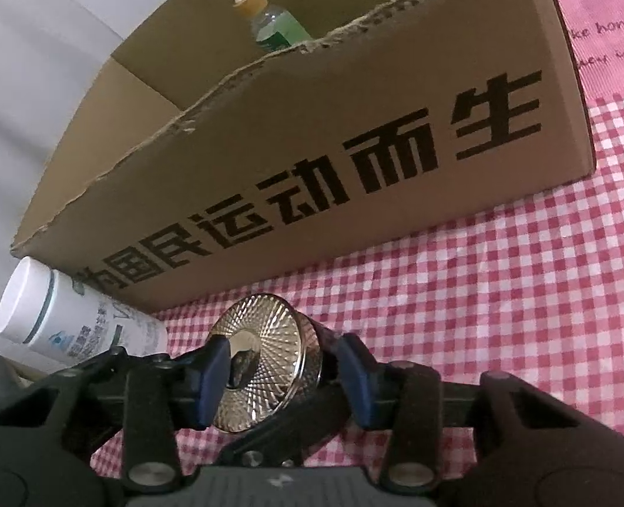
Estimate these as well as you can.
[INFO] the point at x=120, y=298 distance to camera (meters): 0.280
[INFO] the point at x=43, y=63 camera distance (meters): 1.064
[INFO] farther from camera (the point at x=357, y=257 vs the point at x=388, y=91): point at x=357, y=257
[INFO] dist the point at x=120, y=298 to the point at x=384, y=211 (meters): 0.195
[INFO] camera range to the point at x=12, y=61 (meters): 0.989
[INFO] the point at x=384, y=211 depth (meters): 0.182
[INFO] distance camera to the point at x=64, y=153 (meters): 0.287
